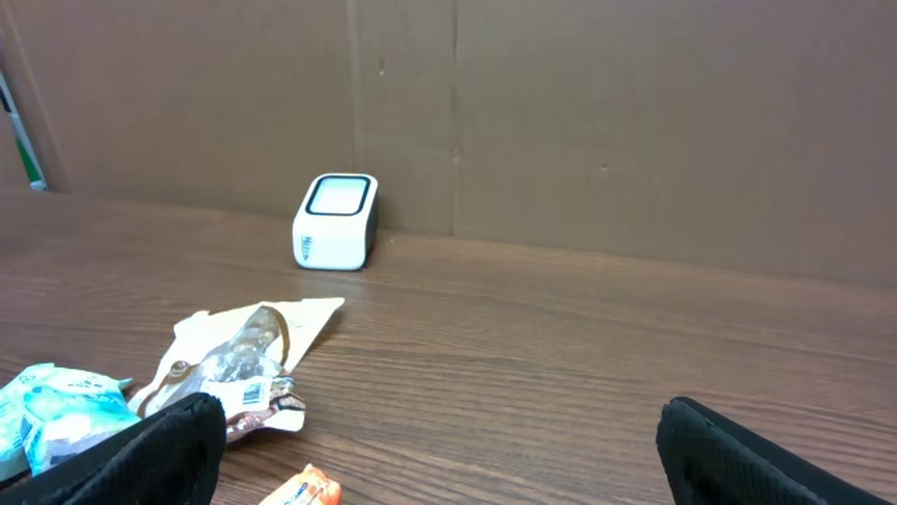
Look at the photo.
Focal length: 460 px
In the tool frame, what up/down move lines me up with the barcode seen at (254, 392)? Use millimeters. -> Shift 147 mm down.
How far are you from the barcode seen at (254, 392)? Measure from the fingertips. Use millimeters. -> Around 261 mm, I'd say.
